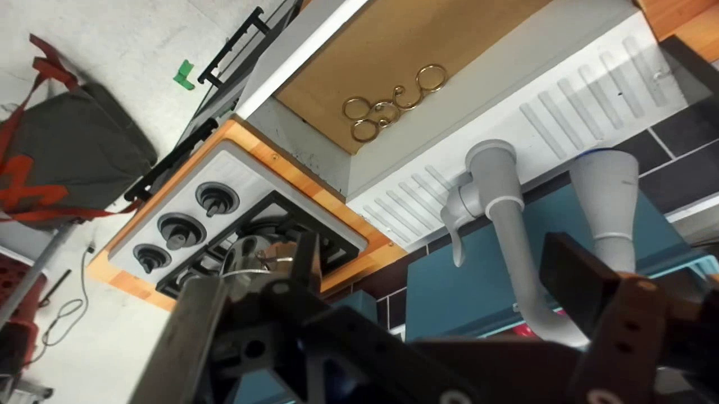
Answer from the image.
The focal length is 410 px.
Which is farther away in this picture, pixel column 565, row 285 or the tap @ column 511, row 230? Return JSON. -> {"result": "tap @ column 511, row 230"}
Which is farther away in this picture, pixel column 696, row 359 or pixel column 560, row 203? Return JSON. -> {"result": "pixel column 560, row 203"}
Which is farther away in this picture, pixel column 687, row 161 or pixel column 260, row 39? Return JSON. -> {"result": "pixel column 260, row 39"}
What's the camera depth reading for pixel column 390, row 281 (centimetres)? Return JSON. -> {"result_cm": 54.6}
What's the distance from my viewpoint to pixel column 368, row 308 (centimetres)? Return JSON. -> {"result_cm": 53.0}
